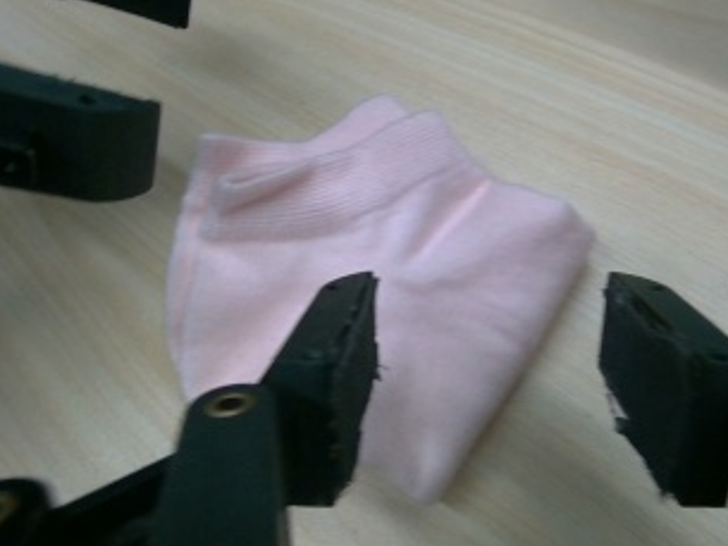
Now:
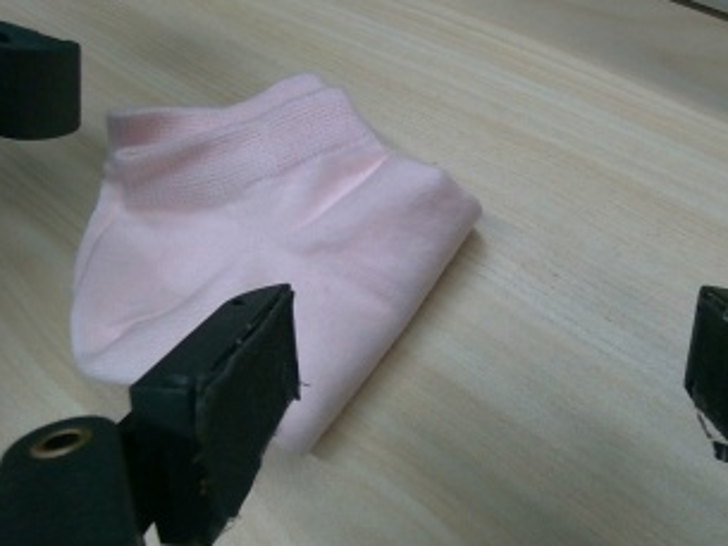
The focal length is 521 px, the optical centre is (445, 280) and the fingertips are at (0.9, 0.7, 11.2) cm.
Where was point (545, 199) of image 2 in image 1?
[645, 228]
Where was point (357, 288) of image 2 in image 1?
[483, 327]
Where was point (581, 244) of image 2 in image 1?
[687, 279]
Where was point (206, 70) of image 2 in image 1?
[277, 87]
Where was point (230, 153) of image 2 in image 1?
[335, 182]
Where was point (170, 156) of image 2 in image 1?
[274, 184]
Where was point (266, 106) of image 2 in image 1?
[366, 130]
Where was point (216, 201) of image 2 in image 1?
[325, 234]
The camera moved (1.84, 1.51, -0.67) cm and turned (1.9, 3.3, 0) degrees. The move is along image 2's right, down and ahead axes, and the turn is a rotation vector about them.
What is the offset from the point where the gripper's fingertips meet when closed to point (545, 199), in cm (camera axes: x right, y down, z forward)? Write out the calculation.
In image 1: (645, 228)
Lens distortion: small
Without the rotation = (645, 228) rotated by (-1.9, -3.3, 0) degrees = (611, 246)
Shift in x = 611 − 545 = 66 px
Pixels from centre = 611 − 445 = 166 px
Depth = (focal length × move right − pixels from centre × move ahead) ÷ shift = (521 × 1.84 − 166 × (-0.67)) ÷ 66 = (958.64 − (-111.22)) ÷ 66 = 1069.86 ÷ 66 = 16.2 cm
Right of the camera = (x − centre x) × depth ÷ focal length = (545 − 445) × 16.2 ÷ 521 = 3.1 cm
Down from the camera = (y − centre y) × depth ÷ focal length = (199 − 280) × 16.2 ÷ 521 = -2.5 cm
From the fingertips = (right, down, depth) − fingertips = (3.1, -2.5, 16.2) − (0.9, 0.7, 11.2) = (2.2, -3.2, 5.0) cm
Would closing now pinch that exact spot? no
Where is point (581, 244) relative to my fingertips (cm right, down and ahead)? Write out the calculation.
In image 1: (687, 279)
Lens distortion: small
Without the rotation = (687, 279) rotated by (-1.9, -3.3, 0) degrees = (652, 296)
Shift in x = 652 − 581 = 71 px
Pixels from centre = 652 − 445 = 207 px
Depth = (focal length × move right − pixels from centre × move ahead) ÷ shift = (521 × 1.84 − 207 × (-0.67)) ÷ 71 = (958.64 − (-138.69)) ÷ 71 = 1097.33 ÷ 71 = 15.5 cm
Right of the camera = (x − centre x) × depth ÷ focal length = (581 − 445) × 15.5 ÷ 521 = 4.0 cm
Down from the camera = (y − centre y) × depth ÷ focal length = (244 − 280) × 15.5 ÷ 521 = -1.1 cm
From the fingertips = (right, down, depth) − fingertips = (4.0, -1.1, 15.5) − (0.9, 0.7, 11.2) = (3.1, -1.8, 4.3) cm
Would closing now pinch that exact spot? no
